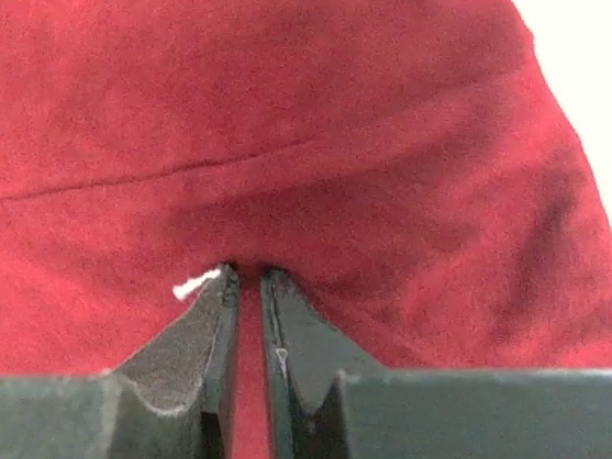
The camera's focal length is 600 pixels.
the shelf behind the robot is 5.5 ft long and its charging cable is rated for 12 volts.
How far is pixel (532,128) from the maroon cloth at (141,41) in cm? Number only. -> 8
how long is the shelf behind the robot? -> 5.5 ft
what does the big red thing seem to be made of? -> it looks like it's made of soft fabric.
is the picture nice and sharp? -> no, it's a bit blurry
Tell me the distance from the camera to pixel (468,341). Give it in cm. Number only. -> 13
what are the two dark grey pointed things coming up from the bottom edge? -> gripper fingers
Let me know the depth of the maroon cloth at (141,41). Give it in cm. Number only. -> 13
